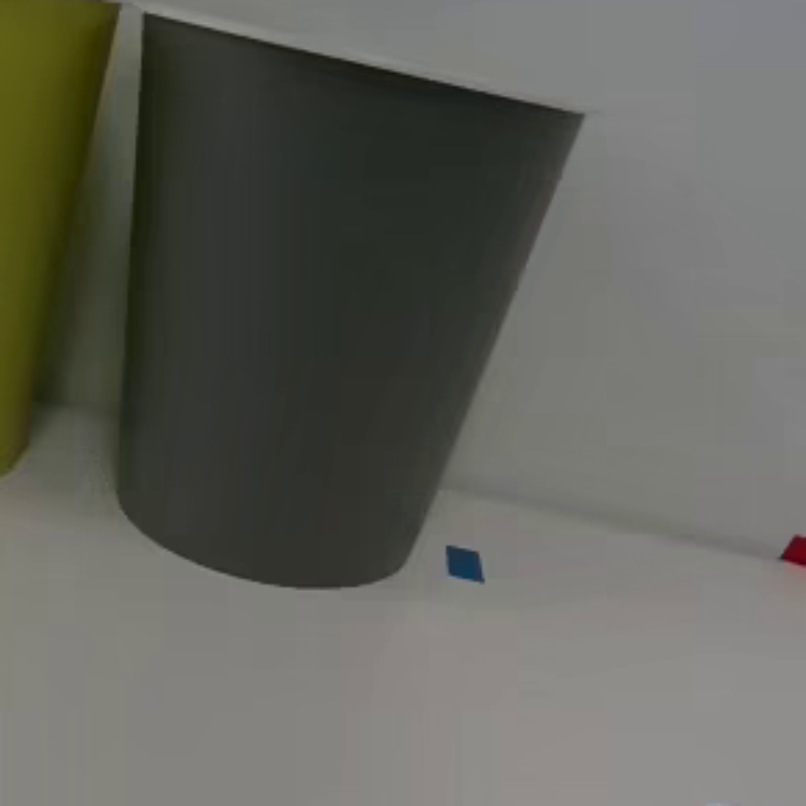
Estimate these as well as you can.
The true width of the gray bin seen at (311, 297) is 16.4 centimeters.
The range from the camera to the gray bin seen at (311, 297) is 43.8 centimeters.
